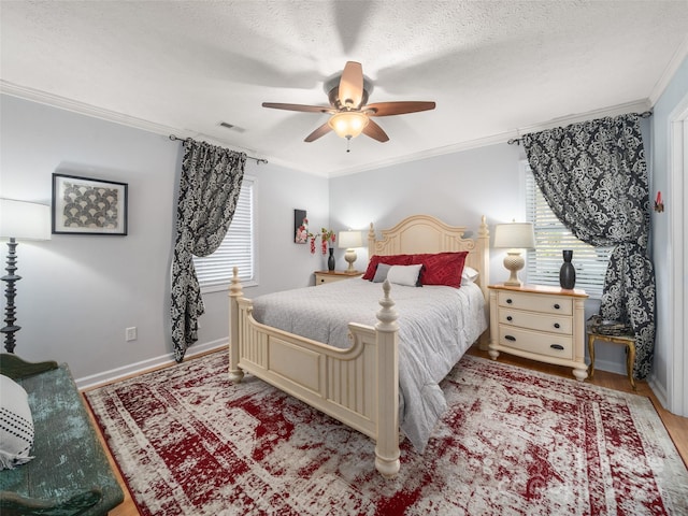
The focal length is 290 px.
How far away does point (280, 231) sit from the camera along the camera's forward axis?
432 centimetres

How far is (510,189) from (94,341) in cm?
449

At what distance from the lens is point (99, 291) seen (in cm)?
271

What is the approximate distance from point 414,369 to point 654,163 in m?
2.74

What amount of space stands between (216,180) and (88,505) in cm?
309

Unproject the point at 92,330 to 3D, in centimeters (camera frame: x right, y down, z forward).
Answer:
(-228, 66, 268)

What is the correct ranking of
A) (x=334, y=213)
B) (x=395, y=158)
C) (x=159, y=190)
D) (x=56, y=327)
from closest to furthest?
(x=56, y=327) < (x=159, y=190) < (x=395, y=158) < (x=334, y=213)

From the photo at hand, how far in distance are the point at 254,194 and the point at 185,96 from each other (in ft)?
5.17

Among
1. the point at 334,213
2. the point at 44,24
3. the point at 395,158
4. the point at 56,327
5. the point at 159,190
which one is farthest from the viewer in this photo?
the point at 334,213

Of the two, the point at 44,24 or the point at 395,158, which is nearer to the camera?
the point at 44,24

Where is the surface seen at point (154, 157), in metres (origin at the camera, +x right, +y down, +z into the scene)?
(-1.96, -1.04, 3.04)

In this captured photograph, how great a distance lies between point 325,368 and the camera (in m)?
1.94

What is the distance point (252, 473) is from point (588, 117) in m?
4.03

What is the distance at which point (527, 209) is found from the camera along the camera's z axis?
10.7 ft

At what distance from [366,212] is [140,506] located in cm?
395

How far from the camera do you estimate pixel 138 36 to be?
178cm

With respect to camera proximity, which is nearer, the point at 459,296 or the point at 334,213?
the point at 459,296

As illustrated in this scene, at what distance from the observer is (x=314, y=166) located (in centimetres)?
463

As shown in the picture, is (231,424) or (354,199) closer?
(231,424)

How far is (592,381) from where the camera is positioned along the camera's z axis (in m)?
2.62

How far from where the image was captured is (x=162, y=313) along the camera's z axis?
3135 mm

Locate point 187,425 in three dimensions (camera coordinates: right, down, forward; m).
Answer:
(-1.08, 1.16, 2.04)

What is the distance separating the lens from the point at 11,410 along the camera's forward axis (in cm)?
110
